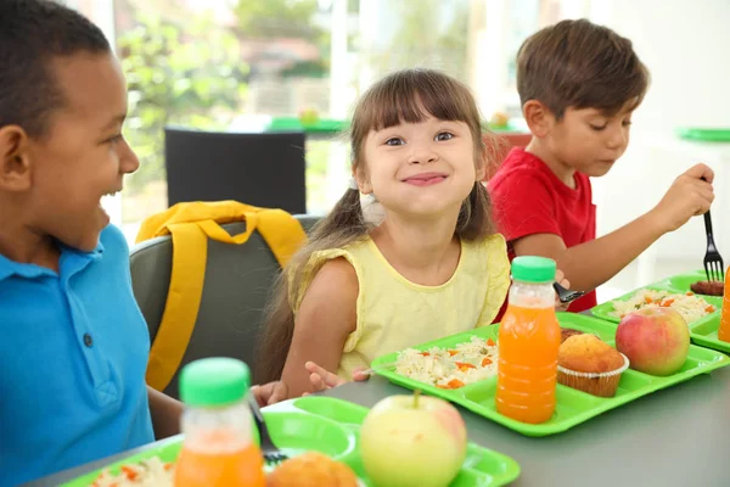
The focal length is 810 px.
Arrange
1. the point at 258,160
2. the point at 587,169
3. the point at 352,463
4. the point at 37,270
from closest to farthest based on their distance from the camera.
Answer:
1. the point at 352,463
2. the point at 37,270
3. the point at 587,169
4. the point at 258,160

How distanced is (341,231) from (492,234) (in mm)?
302

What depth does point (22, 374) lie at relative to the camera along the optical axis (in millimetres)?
982

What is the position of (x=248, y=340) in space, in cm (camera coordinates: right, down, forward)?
(-22, 19, 156)

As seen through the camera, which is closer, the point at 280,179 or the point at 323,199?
the point at 280,179

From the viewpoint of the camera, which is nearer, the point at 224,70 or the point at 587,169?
the point at 587,169

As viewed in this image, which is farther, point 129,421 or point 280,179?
point 280,179

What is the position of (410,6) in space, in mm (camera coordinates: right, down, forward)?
(270, -1401, 4816)

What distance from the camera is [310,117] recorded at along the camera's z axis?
12.3ft

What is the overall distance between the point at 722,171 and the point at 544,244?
258 centimetres

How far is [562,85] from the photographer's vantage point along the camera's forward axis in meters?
1.82

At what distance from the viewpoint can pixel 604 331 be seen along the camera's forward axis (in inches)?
50.2

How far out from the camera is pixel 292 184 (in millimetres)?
2654

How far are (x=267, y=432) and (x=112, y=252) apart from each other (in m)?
0.49

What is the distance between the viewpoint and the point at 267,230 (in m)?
1.55

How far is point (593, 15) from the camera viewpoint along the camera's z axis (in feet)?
15.8

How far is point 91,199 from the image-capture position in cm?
97

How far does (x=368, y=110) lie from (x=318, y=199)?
3947 mm

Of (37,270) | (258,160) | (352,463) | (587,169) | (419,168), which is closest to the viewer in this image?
(352,463)

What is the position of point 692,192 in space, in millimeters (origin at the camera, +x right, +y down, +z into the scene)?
(644, -99, 1597)

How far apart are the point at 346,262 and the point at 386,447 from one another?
0.71 metres

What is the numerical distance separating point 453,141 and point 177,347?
61cm

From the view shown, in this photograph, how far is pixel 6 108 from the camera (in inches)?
35.1
